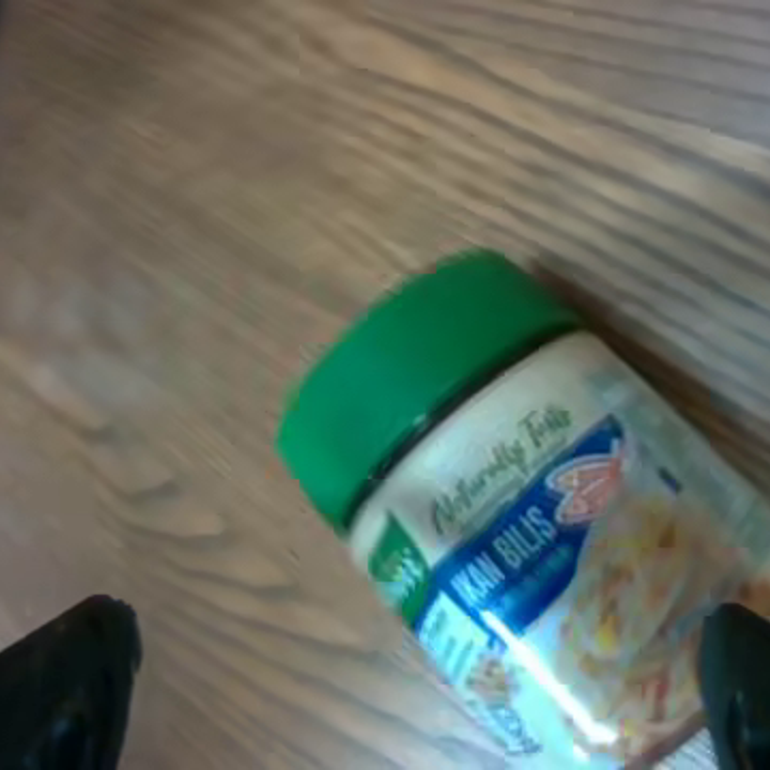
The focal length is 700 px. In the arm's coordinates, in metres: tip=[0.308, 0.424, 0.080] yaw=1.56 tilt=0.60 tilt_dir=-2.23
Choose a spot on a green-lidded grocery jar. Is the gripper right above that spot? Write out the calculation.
Green-lidded grocery jar: at (544, 533)
Going straight down, the gripper lands at: (489, 588)
Error right in the picture ≈ 0.008 m
Error up in the picture ≈ 0.009 m
Picture right, in the arm's axes = (cos(yaw), sin(yaw)) = (cos(1.56), sin(1.56)) = (0.011, 1.000)
Picture up, in the arm's axes = (-sin(yaw), cos(yaw)) = (-1.000, 0.011)
Move = error right × picture right + error up × picture up = 0.008 × (0.011, 1.000) + 0.009 × (-1.000, 0.011) = (-0.009, 0.008) m
New position = tip + move = (0.308, 0.424) + (-0.009, 0.008) = (0.299, 0.432) m
Distance to move = √((-0.009)² + 0.008²) = 0.012 m
Lined up (within 0.02 m)? 0.012 < 0.02, so yes
